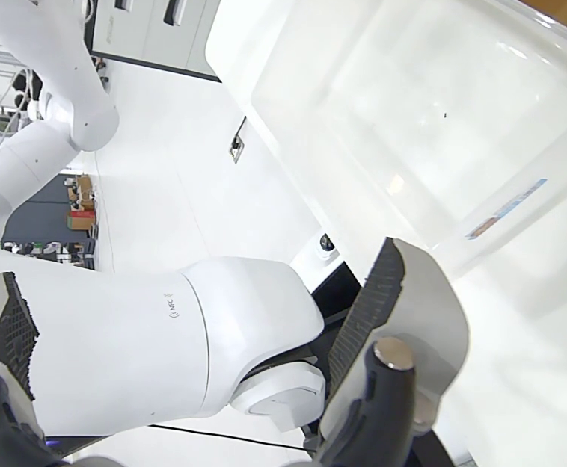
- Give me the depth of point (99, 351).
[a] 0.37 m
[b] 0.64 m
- a
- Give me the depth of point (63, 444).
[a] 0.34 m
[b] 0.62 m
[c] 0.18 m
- a
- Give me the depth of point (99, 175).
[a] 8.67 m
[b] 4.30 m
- b
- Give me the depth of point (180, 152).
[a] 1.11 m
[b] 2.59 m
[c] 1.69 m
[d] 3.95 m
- b
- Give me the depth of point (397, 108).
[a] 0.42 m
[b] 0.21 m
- a
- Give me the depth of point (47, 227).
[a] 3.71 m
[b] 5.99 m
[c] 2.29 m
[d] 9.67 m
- a
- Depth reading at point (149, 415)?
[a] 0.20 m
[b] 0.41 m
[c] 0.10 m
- b
